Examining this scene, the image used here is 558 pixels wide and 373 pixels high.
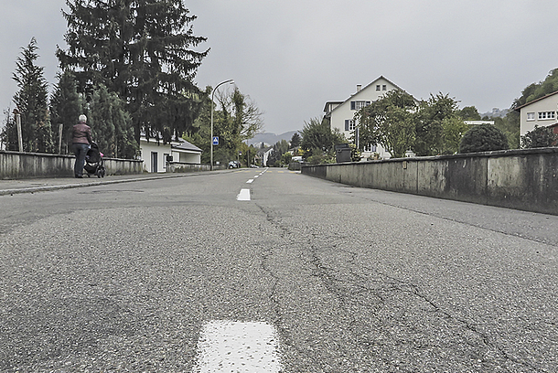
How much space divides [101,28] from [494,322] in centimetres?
3462

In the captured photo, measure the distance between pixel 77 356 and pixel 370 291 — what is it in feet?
5.06

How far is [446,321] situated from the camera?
2.11 meters

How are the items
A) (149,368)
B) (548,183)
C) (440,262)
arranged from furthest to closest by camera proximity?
(548,183)
(440,262)
(149,368)

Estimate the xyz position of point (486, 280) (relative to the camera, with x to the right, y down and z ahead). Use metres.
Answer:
(1.33, 0.60, 2.86)

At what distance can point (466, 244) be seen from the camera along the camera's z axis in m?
4.10

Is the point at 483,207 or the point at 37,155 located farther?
the point at 37,155

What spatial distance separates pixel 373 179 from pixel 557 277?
12.9 m

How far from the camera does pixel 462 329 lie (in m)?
2.01

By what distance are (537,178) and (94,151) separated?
48.1 feet

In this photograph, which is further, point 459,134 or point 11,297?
point 459,134

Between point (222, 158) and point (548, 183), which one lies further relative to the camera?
point (222, 158)

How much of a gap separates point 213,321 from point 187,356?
38 cm

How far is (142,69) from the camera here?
32711 mm

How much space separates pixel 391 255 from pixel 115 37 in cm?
3288

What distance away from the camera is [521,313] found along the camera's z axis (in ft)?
7.37

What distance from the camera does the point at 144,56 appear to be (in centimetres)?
3396

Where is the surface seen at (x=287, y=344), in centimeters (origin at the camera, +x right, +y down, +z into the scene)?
(4, 64, 184)

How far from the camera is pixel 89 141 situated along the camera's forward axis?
15885 millimetres

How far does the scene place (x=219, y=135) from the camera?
71155mm

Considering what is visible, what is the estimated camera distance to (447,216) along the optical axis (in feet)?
20.9

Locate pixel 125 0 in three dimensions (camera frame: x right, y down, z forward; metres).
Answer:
(-10.74, -13.07, 31.83)

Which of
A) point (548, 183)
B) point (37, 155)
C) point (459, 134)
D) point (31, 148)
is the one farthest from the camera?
point (459, 134)
